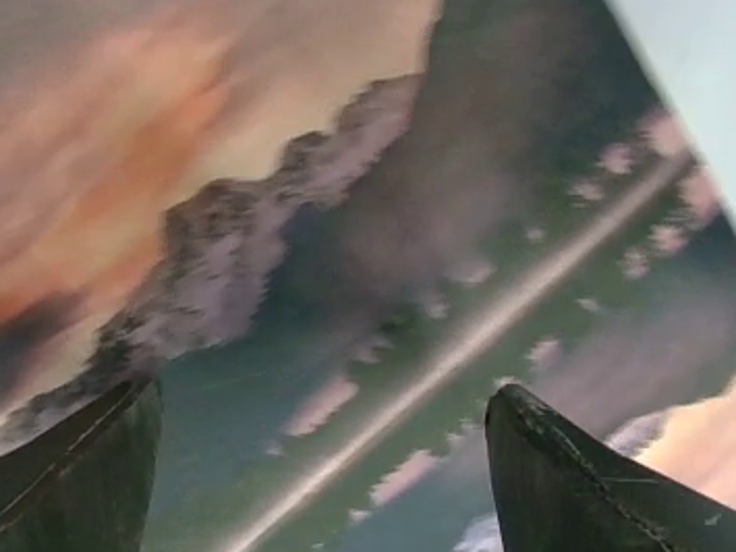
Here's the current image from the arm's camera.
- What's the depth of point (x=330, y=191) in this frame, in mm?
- I'd estimate 138 millimeters.
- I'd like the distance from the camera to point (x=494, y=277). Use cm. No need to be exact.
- Point (x=494, y=277) sits about 16 centimeters away.
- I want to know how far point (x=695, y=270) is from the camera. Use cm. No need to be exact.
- I'd estimate 18 centimeters.
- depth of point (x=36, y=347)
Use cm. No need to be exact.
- 13 centimeters.
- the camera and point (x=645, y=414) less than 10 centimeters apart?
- No.
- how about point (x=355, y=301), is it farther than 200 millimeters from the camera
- No.
